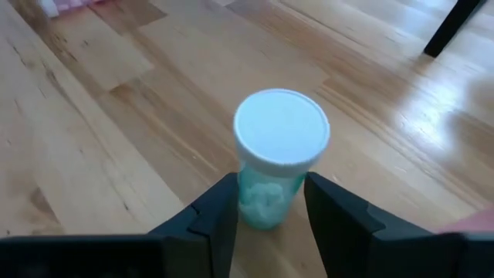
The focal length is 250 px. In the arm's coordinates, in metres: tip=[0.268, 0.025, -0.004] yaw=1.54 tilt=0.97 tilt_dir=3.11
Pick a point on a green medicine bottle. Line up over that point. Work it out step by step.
Green medicine bottle: pixel (279, 166)
Where the gripper would land: (275, 181)
Error right in the picture ≈ -0.004 m
Error up in the picture ≈ -0.013 m (measured parallel to the ground, though from here the point appears above the landing spot)
Picture right, in the arm's axes = (cos(yaw), sin(yaw)) = (cos(1.54), sin(1.54)) = (0.031, 1.000)
Picture up, in the arm's axes = (-sin(yaw), cos(yaw)) = (-1.000, 0.031)
Move = error right × picture right + error up × picture up = -0.004 × (0.031, 1.000) + (-0.013) × (-1.000, 0.031) = (0.013, -0.004) m
Goal = tip + move = (0.268, 0.025) + (0.013, -0.004) = (0.281, 0.021) m
Length of the move = √(0.013² + (-0.004)²) = 0.014 m
Lined up to begin with (within 0.02 m)? 0.014 < 0.02, so yes
